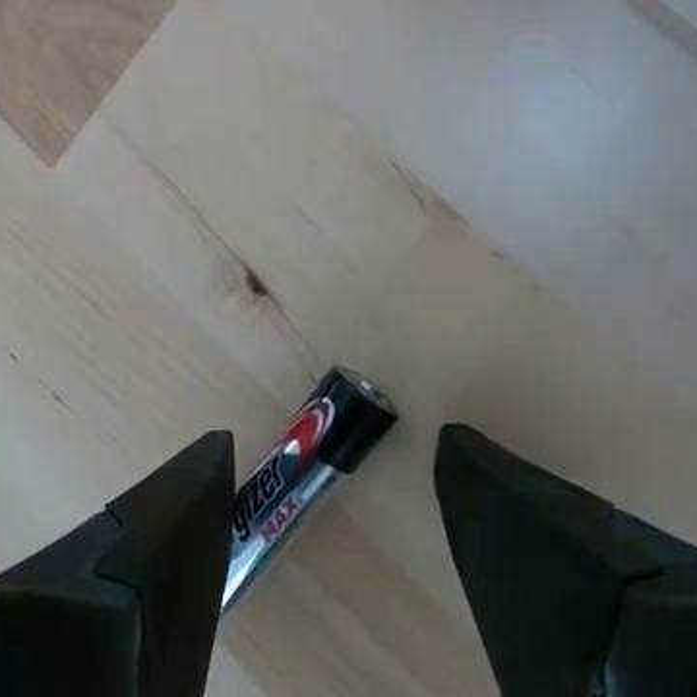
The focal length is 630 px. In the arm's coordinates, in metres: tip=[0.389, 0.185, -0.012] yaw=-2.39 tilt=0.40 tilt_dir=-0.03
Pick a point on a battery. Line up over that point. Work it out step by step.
Battery: at (345, 415)
Going straight down, the gripper lands at: (340, 456)
Error right in the picture ≈ 0.004 m
Error up in the picture ≈ 0.010 m
Picture right, in the arm's axes = (cos(yaw), sin(yaw)) = (cos(-2.39), sin(-2.39)) = (-0.731, -0.683)
Picture up, in the arm's axes = (-sin(yaw), cos(yaw)) = (0.683, -0.731)
Move = error right × picture right + error up × picture up = 0.004 × (-0.731, -0.683) + 0.010 × (0.683, -0.731) = (0.004, -0.010) m
Goal = tip + move = (0.389, 0.185) + (0.004, -0.010) = (0.393, 0.175) m
Length of the move = √(0.004² + (-0.010)²) = 0.011 m
Lined up already (within 0.02 m)? 0.011 < 0.02, so yes
